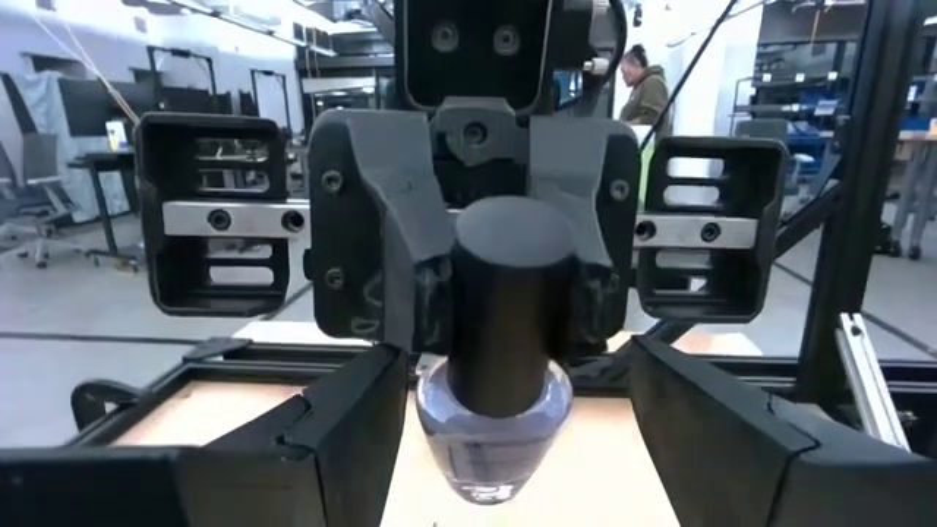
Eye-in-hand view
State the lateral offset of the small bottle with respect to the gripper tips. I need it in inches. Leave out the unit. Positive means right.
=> -0.3
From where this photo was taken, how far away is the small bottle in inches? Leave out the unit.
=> 2.7
